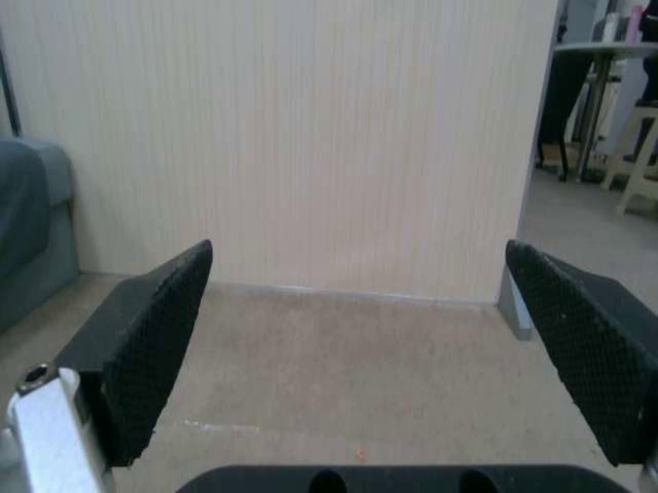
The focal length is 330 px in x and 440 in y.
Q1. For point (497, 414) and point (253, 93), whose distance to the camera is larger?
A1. point (253, 93)

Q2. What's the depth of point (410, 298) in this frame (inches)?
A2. 38.2 inches

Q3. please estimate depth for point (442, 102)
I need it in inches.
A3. 32.2 inches

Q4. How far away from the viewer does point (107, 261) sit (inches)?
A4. 38.0 inches

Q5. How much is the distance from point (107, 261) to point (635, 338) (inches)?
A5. 44.9 inches

